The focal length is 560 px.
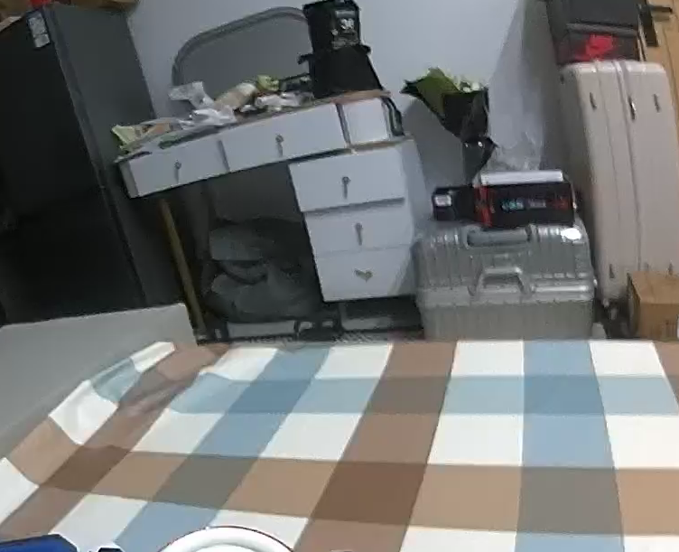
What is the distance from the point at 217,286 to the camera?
1.993 metres

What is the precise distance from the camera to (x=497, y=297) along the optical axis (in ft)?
4.528

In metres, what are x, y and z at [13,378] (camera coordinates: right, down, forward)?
(-0.372, 0.104, 0.554)

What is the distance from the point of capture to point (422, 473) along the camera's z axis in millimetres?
343

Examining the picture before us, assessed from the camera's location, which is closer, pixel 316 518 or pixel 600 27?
pixel 316 518

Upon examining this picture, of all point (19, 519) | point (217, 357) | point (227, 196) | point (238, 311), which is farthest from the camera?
point (227, 196)

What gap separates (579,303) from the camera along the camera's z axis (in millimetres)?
1332

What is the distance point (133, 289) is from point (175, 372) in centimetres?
154.8

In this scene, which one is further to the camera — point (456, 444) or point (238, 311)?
point (238, 311)

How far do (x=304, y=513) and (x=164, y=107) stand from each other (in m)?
2.205

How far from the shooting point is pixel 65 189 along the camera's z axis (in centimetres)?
191.7

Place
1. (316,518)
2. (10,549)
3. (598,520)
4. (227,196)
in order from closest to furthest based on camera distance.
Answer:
(10,549) < (598,520) < (316,518) < (227,196)

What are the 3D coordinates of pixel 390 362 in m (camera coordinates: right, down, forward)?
(0.048, 0.079, 0.513)

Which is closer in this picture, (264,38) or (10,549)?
(10,549)

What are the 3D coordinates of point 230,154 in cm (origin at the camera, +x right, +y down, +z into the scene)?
(-32.7, -39.3, 172.7)

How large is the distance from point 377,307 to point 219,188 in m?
0.879

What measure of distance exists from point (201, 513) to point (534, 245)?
3.868 feet

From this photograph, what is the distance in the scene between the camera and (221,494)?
0.356 metres

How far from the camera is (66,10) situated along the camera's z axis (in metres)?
1.776

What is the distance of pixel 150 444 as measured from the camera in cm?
44.1

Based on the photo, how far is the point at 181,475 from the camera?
38.8cm

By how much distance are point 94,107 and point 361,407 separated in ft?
6.072

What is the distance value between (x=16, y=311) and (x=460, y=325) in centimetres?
200.3
